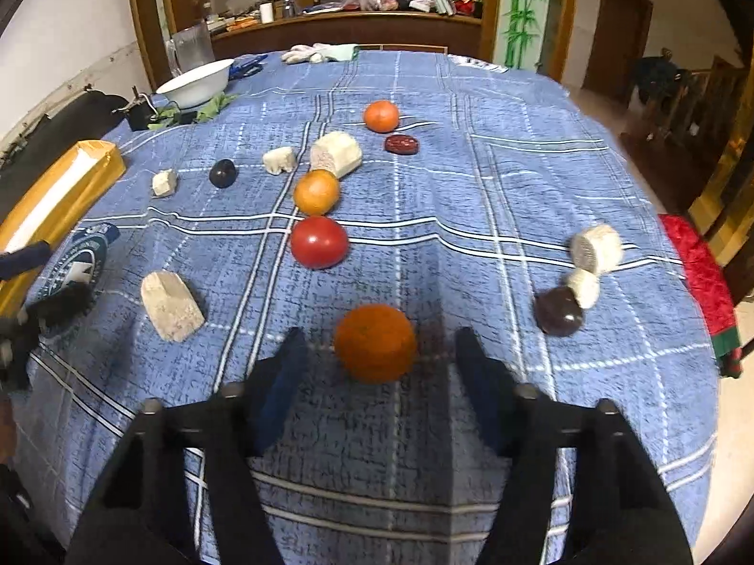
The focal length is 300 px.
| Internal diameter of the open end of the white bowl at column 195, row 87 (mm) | 131 |
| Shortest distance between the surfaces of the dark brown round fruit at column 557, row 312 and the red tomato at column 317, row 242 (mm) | 108 |
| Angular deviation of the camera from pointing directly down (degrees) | 34 |
